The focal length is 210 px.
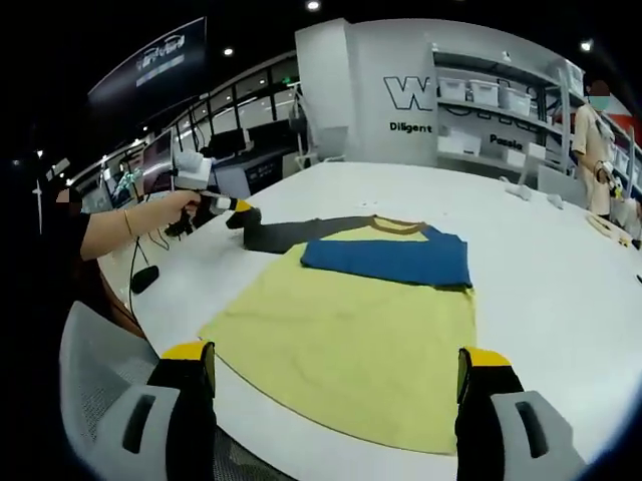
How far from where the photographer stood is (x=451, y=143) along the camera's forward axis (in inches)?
63.72

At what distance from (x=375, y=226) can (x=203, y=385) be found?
44.8 centimetres

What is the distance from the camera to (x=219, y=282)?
36.7 cm

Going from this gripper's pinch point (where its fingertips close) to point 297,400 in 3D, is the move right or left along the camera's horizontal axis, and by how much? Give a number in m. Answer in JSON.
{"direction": "left", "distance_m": 0.049}

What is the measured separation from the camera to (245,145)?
2675mm

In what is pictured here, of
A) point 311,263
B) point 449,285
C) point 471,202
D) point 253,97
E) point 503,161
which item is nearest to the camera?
point 449,285

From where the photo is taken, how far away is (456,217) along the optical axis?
486 mm

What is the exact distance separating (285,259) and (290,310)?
12.8 centimetres

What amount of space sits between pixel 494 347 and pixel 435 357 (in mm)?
88

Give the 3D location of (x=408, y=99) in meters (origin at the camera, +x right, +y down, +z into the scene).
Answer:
(0.924, -1.834, 1.964)

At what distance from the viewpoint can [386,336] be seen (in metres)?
0.245

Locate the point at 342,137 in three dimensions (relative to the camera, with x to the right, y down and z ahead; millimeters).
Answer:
(110, -1223, 2054)

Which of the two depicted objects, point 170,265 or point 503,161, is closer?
point 170,265

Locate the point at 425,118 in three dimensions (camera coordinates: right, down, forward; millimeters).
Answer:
(1127, -1600, 2016)

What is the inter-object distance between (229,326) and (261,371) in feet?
0.316

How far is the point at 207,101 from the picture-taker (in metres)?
3.370

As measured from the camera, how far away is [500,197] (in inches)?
23.42

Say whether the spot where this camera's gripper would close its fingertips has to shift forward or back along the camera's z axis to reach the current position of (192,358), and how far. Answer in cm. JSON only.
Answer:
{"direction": "back", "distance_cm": 5.3}

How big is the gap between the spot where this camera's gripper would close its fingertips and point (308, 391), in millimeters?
124

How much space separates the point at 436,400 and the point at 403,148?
2.732 metres

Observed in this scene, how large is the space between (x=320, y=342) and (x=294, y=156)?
260.0cm

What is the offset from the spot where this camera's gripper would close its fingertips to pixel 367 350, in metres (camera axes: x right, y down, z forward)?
(0.031, 0.063, 0.104)

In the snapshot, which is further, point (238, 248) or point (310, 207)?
point (310, 207)

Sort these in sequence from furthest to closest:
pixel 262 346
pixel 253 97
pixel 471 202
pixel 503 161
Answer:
1. pixel 253 97
2. pixel 503 161
3. pixel 471 202
4. pixel 262 346

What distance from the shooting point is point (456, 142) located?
1.603 m

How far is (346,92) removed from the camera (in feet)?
6.480

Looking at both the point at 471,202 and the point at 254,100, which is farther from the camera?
the point at 254,100
